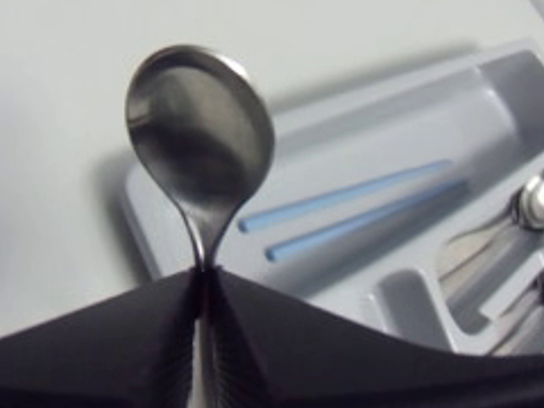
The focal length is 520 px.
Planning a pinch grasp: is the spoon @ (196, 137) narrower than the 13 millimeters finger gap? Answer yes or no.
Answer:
No.
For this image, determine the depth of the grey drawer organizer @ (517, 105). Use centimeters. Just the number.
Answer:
38.2
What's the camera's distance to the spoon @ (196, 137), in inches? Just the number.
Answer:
3.9
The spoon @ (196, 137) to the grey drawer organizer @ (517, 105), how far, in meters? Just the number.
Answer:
0.387
